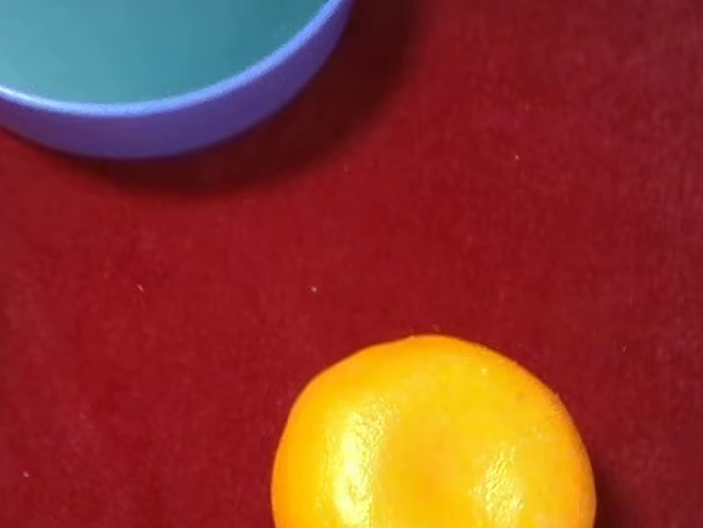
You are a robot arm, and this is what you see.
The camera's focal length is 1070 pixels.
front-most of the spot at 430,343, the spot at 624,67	The spot at 430,343
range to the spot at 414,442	9.1 in
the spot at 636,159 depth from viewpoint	12.6 in
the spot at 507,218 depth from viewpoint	12.2 in
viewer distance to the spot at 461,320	11.8 in
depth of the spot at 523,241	12.2 in
